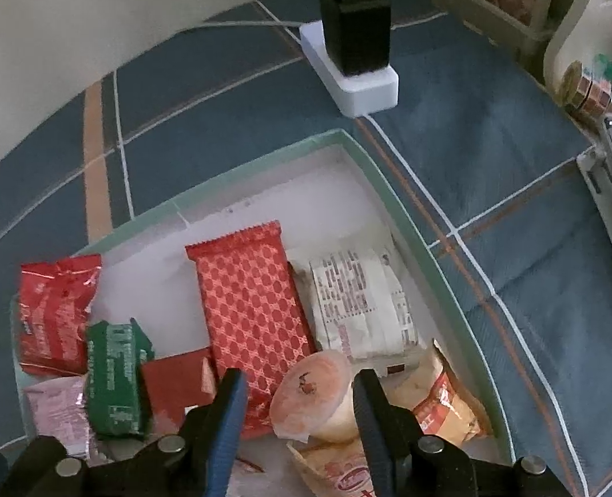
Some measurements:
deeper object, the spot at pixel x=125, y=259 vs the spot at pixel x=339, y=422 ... The spot at pixel x=125, y=259
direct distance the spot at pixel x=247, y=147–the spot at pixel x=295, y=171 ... 54 mm
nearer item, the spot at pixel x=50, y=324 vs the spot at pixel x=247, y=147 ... The spot at pixel x=50, y=324
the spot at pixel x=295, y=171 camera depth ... 240 mm
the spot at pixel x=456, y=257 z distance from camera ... 208 mm
